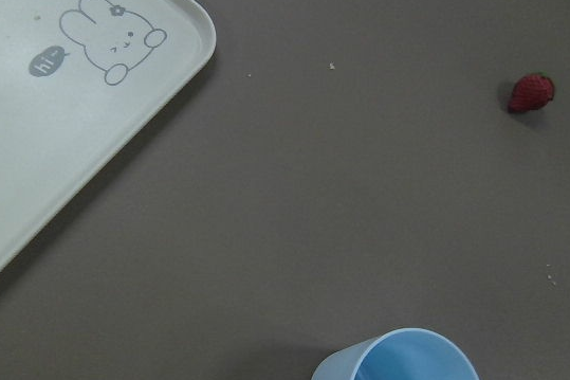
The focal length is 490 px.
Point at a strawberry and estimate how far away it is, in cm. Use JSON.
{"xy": [535, 89], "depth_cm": 40.5}
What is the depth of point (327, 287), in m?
0.34
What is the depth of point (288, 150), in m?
0.36
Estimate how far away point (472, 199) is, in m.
0.39
